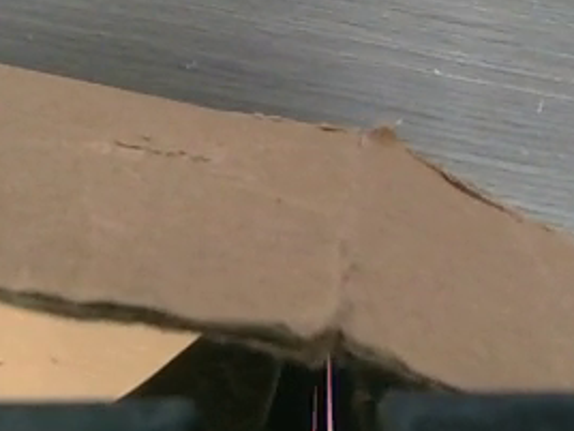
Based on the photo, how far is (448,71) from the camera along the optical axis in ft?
1.093

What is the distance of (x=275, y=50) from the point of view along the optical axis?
1.130ft

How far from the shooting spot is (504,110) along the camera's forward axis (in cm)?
33.0

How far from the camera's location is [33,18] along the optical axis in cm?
36.1

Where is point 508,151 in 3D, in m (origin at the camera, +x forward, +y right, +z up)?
(0.331, 0.088, 0.026)

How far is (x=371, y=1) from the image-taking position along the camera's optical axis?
33.7 cm

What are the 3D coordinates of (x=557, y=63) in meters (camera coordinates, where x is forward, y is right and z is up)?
(0.326, 0.108, 0.061)

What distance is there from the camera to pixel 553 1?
326mm

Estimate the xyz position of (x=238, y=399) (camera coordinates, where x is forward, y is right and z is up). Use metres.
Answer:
(0.081, -0.004, -0.017)

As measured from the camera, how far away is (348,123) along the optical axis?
341 mm

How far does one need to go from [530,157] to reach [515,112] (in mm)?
19

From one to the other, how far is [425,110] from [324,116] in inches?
1.61

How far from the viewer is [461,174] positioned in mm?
334

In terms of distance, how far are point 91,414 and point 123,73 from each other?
0.328 metres

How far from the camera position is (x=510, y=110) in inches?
12.99
